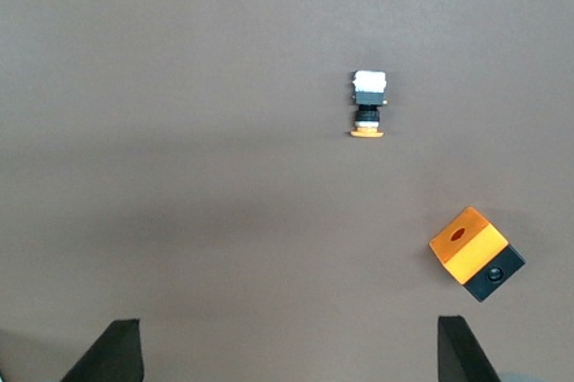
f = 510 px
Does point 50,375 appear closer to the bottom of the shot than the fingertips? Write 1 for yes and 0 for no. 1
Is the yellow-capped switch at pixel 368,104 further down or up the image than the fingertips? up
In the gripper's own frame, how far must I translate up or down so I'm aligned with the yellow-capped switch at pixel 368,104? up by 5.4 centimetres
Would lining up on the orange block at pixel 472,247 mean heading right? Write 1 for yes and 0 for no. 1
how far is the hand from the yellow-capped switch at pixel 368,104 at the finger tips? 44.2 centimetres
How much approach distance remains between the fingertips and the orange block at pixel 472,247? 38.8 centimetres
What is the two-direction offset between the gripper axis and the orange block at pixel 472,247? right by 18.2 centimetres, down by 10.2 centimetres
